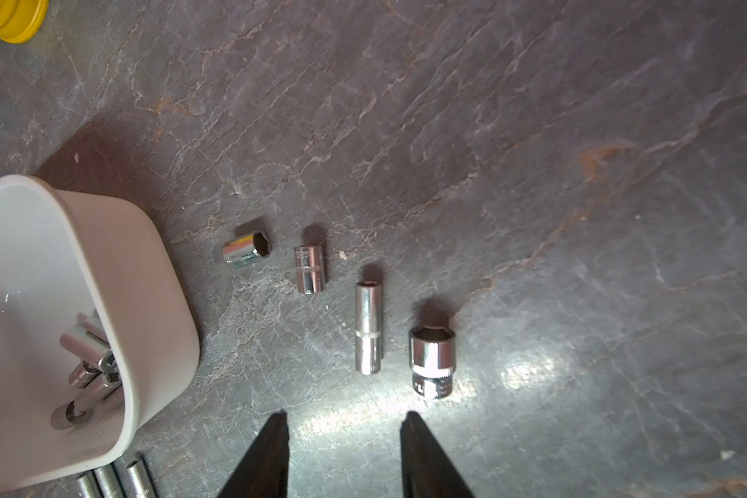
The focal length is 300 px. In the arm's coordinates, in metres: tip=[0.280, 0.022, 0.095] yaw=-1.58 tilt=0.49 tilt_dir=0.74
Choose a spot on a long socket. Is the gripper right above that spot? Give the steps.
Long socket: at (367, 289)
Going straight down, the gripper lands at: (392, 337)
Offset right in the picture ≈ -0.012 m
Offset up in the picture ≈ 0.029 m
Picture right, in the arm's axes = (cos(yaw), sin(yaw)) = (cos(-1.58), sin(-1.58)) = (-0.009, -1.000)
Picture up, in the arm's axes = (-sin(yaw), cos(yaw)) = (1.000, -0.009)
Move = offset right × picture right + offset up × picture up = -0.012 × (-0.009, -1.000) + 0.029 × (1.000, -0.009) = (0.029, 0.012) m
Target = tip + move = (0.280, 0.022) + (0.029, 0.012) = (0.309, 0.034) m
Distance to move = √(0.029² + 0.012²) = 0.031 m
Lined up (within 0.02 m)? 0.031 ≥ 0.02, so no
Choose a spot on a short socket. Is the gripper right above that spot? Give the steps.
Short socket: at (432, 339)
Going straight down, the gripper lands at: (392, 337)
Offset right in the picture ≈ 0.023 m
Offset up in the picture ≈ 0.008 m
Picture right, in the arm's axes = (cos(yaw), sin(yaw)) = (cos(-1.58), sin(-1.58)) = (-0.009, -1.000)
Picture up, in the arm's axes = (-sin(yaw), cos(yaw)) = (1.000, -0.009)
Move = offset right × picture right + offset up × picture up = 0.023 × (-0.009, -1.000) + 0.008 × (1.000, -0.009) = (0.008, -0.023) m
Target = tip + move = (0.280, 0.022) + (0.008, -0.023) = (0.288, -0.001) m
Distance to move = √(0.008² + (-0.023)²) = 0.024 m
Lined up (within 0.02 m)? 0.024 ≥ 0.02, so no
